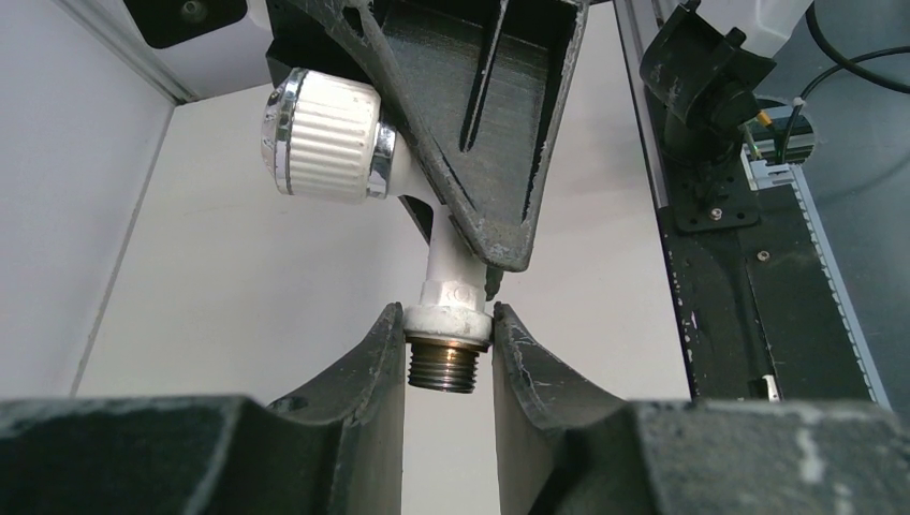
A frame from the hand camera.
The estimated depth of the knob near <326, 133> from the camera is 12.5cm.
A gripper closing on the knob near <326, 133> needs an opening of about 3.7cm.
